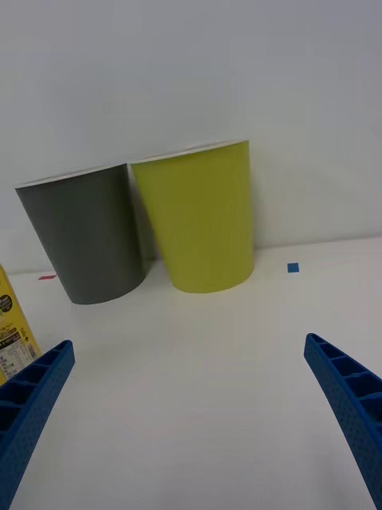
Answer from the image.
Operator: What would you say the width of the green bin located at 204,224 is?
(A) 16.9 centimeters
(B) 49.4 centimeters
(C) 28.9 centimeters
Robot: A
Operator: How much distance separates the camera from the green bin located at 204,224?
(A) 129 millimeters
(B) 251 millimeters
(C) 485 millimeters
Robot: C
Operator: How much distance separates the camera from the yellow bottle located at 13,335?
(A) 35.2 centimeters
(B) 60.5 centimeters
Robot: A
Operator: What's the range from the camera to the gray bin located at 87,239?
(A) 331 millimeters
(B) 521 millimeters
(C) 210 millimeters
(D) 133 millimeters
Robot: B
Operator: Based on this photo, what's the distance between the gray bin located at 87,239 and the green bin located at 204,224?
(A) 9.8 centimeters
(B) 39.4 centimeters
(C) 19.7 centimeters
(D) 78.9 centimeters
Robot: C
